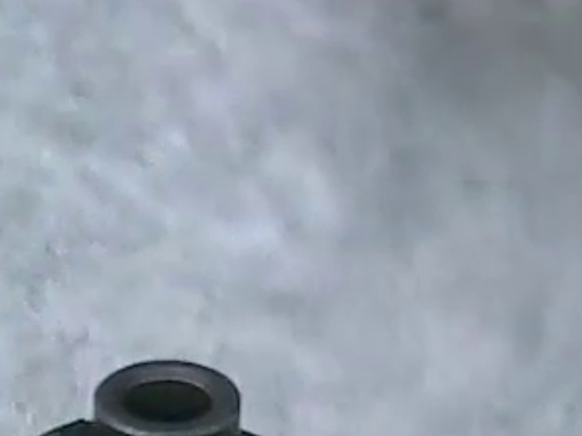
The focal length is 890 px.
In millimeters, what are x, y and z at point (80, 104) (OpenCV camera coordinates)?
(-46, -25, 195)

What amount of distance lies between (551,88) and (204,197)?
7.9 cm

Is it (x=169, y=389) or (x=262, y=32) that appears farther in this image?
(x=262, y=32)

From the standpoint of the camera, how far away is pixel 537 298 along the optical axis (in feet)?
0.708

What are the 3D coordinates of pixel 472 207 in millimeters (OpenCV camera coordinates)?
(41, -2, 209)

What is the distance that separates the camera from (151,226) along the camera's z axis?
203mm

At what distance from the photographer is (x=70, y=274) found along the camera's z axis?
0.205 meters

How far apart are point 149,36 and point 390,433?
0.111 meters

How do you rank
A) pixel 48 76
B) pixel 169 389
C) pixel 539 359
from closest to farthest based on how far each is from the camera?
pixel 169 389 → pixel 48 76 → pixel 539 359

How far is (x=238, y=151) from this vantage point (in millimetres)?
201

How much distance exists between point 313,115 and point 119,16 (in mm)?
47

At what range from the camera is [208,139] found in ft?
0.654

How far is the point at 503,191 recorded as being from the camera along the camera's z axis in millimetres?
209

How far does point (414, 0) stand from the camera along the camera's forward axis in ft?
0.644

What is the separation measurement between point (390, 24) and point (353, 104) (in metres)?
0.018

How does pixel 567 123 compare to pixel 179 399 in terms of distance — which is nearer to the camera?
pixel 179 399

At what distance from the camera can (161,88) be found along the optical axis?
196mm

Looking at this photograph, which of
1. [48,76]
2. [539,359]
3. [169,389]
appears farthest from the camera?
[539,359]

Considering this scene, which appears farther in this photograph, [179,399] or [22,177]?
[22,177]

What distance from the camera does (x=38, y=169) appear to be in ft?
0.649

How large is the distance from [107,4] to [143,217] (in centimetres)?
4.6

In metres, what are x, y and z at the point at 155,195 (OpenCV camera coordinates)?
(-0.031, -0.005, 0.202)

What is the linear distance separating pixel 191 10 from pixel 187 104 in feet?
0.063
